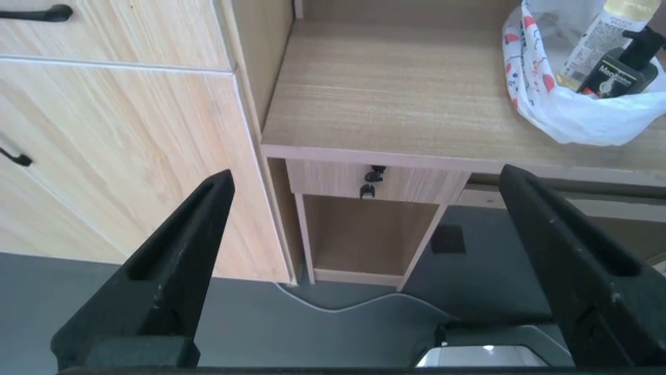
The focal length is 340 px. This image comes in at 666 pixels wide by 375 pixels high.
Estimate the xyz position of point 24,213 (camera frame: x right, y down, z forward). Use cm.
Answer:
(-66.9, 4.2, 74.5)

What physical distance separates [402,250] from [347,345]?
30.7cm

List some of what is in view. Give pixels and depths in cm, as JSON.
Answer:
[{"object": "shopping bag", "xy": [583, 99], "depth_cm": 42.1}]

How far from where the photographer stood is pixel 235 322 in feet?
3.29

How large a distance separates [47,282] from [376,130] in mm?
1162

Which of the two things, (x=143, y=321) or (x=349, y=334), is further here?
(x=349, y=334)

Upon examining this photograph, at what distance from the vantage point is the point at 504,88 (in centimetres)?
54.7

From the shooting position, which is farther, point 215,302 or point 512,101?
point 215,302

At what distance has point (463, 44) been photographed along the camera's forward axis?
61.0 centimetres

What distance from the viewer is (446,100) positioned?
1.734ft

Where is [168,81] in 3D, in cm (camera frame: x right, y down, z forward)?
(-19.6, -13.3, 40.9)

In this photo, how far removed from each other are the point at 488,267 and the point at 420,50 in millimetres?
785

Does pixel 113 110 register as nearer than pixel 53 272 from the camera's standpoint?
Yes

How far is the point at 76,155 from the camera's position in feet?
1.79

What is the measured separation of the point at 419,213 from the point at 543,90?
1.265 feet

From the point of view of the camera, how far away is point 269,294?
104.9 cm

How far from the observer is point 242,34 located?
1.267 ft

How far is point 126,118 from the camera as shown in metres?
0.46
